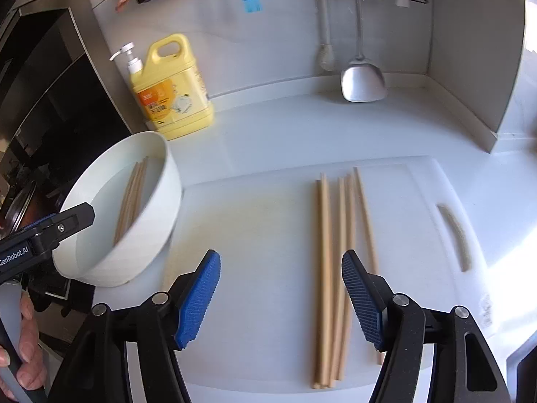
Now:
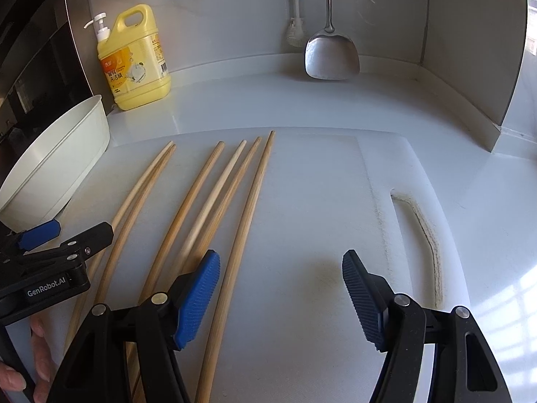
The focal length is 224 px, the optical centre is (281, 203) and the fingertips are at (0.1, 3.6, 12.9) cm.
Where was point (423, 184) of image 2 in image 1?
[452, 195]
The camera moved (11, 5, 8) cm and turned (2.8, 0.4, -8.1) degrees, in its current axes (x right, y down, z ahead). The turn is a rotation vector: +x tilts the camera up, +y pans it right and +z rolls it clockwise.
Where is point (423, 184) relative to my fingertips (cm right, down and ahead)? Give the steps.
In image 1: (452, 195)
Lens distortion: too large to triangulate
Depth by eye ≈ 16.3 cm
Right of the camera ≈ 12.1 cm
Down from the camera ≈ -1.6 cm
Offset = (right, down, depth) - fingertips = (12.1, -1.6, 16.3) - (0.1, 3.6, 12.9) = (12.0, -5.2, 3.4) cm
Is that point where the fingertips would close? no
